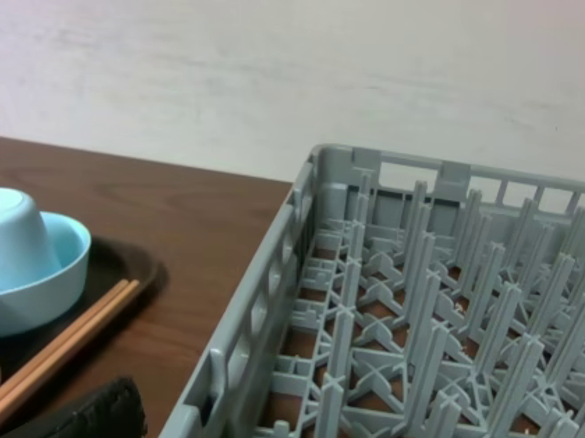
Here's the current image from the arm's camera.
Which direction, left or right, aligns the end effector with the bowl near x=28, y=309? Answer: Left.
Give the depth of the bowl near x=28, y=309 relative to the camera. Answer: ~305 millimetres.
